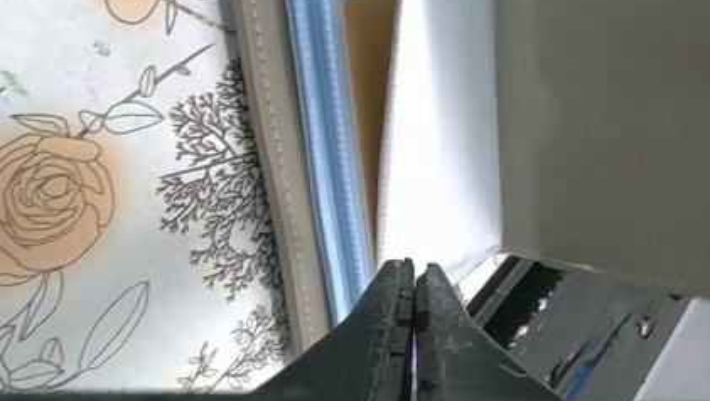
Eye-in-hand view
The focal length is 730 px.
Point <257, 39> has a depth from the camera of 155 millimeters.
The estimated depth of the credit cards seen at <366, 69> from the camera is 167 millimeters.
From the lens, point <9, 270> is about 134 millimeters away.
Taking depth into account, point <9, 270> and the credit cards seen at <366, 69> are 83 millimeters apart.
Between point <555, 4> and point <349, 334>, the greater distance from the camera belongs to point <555, 4>.
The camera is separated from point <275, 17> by 155 millimeters.
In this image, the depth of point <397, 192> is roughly 182 millimeters.
